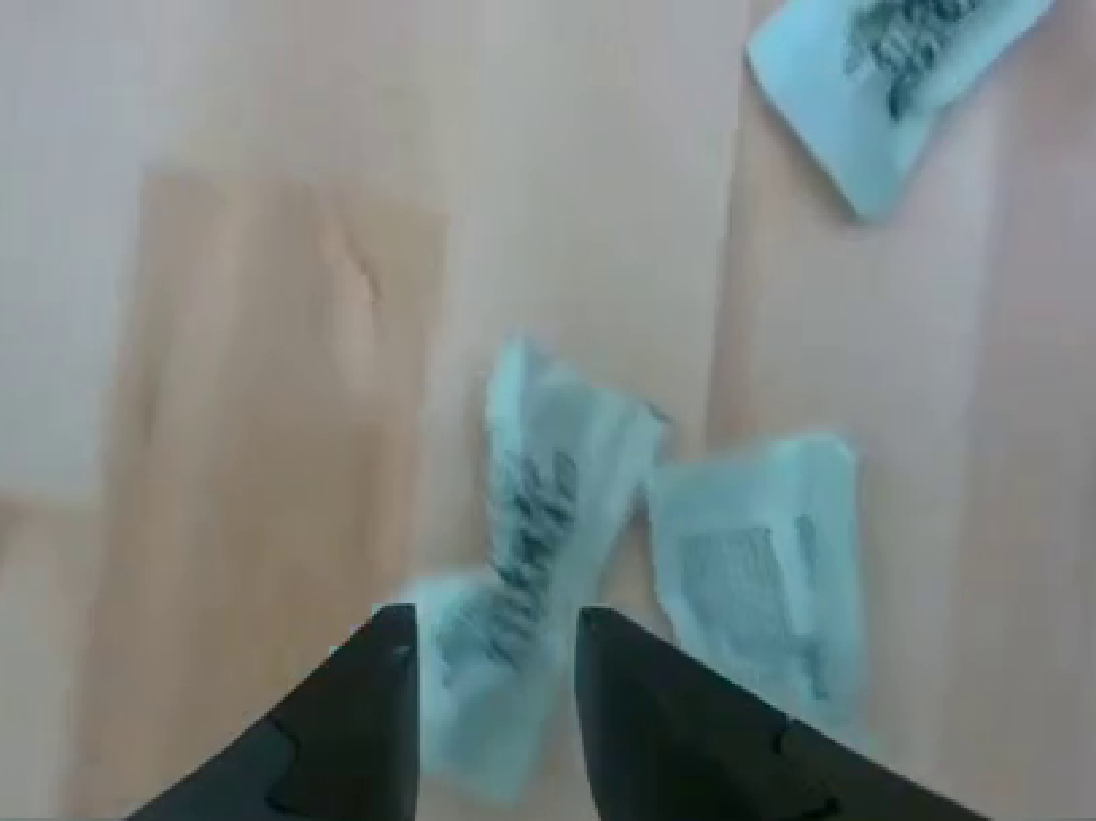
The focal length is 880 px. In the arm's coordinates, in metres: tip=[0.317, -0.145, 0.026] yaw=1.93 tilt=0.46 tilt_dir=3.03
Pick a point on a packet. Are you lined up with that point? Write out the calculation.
Packet: at (521, 550)
Going straight down, the gripper lands at: (471, 632)
Error right in the picture ≈ 0.006 m
Error up in the picture ≈ 0.011 m
Picture right, in the arm's axes = (cos(yaw), sin(yaw)) = (cos(1.93), sin(1.93)) = (-0.352, 0.936)
Picture up, in the arm's axes = (-sin(yaw), cos(yaw)) = (-0.936, -0.352)
Move = error right × picture right + error up × picture up = 0.006 × (-0.352, 0.936) + 0.011 × (-0.936, -0.352) = (-0.012, 0.002) m
Goal = tip + move = (0.317, -0.145) + (-0.012, 0.002) = (0.305, -0.143) m
Length of the move = √((-0.012)² + 0.002²) = 0.012 m
Lined up (within 0.02 m)? 0.012 < 0.02, so yes
